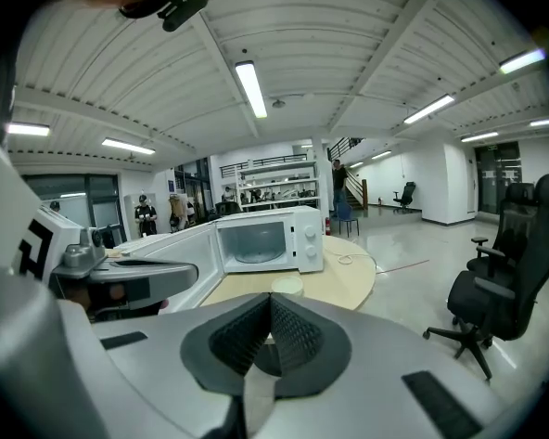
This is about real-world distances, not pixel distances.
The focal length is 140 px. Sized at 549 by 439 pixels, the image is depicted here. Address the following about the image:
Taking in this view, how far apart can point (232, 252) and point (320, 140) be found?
3.85 m

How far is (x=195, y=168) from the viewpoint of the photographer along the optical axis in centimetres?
483.2

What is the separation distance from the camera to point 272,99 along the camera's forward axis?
2.13m

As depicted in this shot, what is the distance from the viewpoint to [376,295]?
4.005 ft

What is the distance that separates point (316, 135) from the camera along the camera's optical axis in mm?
3419

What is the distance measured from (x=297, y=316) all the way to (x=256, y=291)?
457 mm

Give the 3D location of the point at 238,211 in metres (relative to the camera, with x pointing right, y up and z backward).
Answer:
(-0.431, 0.102, -1.666)

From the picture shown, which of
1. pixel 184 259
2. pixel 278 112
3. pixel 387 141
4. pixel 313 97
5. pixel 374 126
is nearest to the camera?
pixel 184 259

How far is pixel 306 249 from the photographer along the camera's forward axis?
0.52 metres

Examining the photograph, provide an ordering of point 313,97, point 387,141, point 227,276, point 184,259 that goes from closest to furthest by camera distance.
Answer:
point 184,259, point 227,276, point 313,97, point 387,141

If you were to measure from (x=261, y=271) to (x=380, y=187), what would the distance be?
5.88 metres

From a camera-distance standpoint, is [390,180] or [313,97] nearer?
[313,97]

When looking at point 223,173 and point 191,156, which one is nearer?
point 191,156

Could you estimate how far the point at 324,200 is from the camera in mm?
3544

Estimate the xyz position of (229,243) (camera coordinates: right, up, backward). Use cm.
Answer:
(-23.6, -12.6, -70.9)

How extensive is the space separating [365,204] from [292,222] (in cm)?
556.7

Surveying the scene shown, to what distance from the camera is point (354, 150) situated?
4.60 m

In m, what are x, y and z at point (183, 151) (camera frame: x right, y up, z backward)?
(-2.451, 1.855, -3.201)

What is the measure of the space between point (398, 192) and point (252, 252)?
5616mm

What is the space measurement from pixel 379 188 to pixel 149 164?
8197mm

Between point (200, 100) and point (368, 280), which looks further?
point (200, 100)

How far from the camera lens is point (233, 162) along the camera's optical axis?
15.860ft

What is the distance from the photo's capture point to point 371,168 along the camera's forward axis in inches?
187.69
